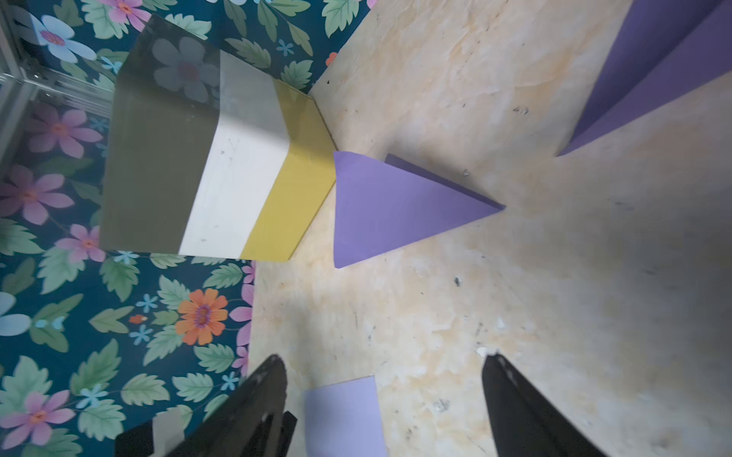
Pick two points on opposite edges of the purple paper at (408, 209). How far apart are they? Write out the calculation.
Real span: about 13.1 cm
Edge pixels: (335, 209), (499, 210)
Apparent span = sqrt((499 - 335)^2 + (210 - 209)^2) = 164 px
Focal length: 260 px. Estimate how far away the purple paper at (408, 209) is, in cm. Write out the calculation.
Distance = focal length * real span / apparent span = 260 * 13.1 / 164 = 20.8 cm
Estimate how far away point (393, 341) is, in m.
0.23
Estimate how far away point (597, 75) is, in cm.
15.3
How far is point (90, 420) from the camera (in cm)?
41.5
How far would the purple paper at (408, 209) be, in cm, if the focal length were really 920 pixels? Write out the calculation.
Distance = focal length * real span / apparent span = 920 * 13.1 / 164 = 73.5 cm
